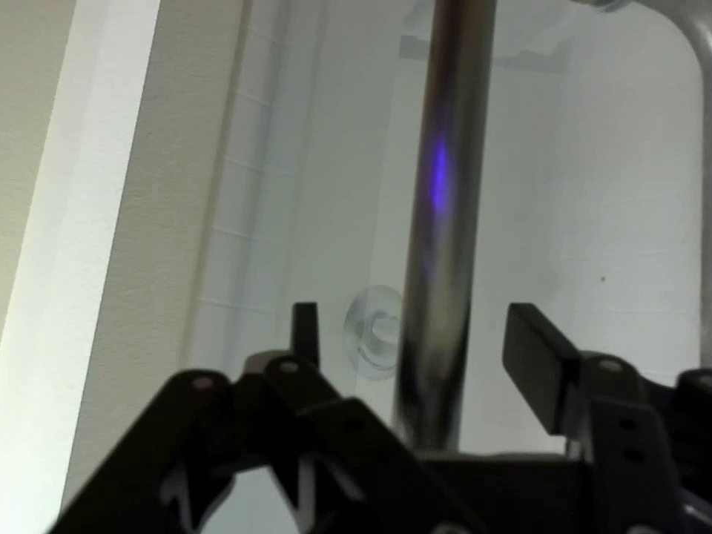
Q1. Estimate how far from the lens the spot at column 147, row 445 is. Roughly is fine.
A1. about 4 inches

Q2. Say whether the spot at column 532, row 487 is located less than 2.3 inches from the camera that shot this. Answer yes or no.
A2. no

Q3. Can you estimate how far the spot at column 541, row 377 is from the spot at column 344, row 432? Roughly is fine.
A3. about 3 inches

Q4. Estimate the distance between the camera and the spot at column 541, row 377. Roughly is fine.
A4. about 6 inches

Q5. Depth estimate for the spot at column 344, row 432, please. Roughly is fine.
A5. about 4 inches

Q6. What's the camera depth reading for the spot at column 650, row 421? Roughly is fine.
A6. about 4 inches

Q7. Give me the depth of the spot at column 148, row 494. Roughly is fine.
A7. about 3 inches

